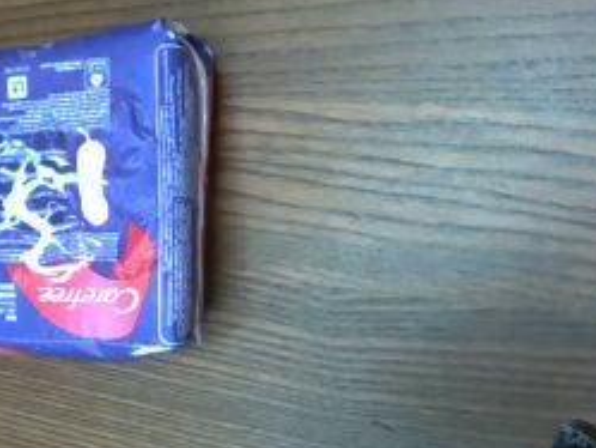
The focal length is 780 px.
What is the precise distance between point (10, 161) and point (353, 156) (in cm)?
13.3

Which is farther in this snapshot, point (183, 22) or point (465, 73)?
point (183, 22)

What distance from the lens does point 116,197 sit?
0.894 feet

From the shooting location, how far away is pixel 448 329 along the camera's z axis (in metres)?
0.306

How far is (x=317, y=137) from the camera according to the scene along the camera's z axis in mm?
317

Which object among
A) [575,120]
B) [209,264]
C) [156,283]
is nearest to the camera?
[156,283]

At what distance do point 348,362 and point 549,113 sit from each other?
4.69 inches

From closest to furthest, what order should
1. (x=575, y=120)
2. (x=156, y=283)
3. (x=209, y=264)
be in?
(x=156, y=283)
(x=575, y=120)
(x=209, y=264)

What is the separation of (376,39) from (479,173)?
0.214 ft

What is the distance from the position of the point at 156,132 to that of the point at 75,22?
10.5 centimetres

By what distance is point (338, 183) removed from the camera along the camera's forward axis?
315 millimetres

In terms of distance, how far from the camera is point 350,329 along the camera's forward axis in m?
0.313

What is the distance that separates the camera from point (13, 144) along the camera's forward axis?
282 mm

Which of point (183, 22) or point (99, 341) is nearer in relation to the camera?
point (99, 341)

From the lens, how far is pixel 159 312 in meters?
0.270

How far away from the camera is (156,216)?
0.270m

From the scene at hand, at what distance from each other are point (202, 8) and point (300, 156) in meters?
0.078

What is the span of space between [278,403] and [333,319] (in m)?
0.041

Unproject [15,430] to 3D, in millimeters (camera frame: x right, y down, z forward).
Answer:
(-129, 95, 345)

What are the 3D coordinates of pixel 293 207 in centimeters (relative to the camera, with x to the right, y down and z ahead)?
(-0.3, -0.7, 31.9)

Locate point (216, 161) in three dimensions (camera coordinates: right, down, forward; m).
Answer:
(-0.035, -0.026, 0.326)

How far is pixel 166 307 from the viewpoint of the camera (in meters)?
0.270

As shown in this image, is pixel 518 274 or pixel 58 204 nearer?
pixel 58 204
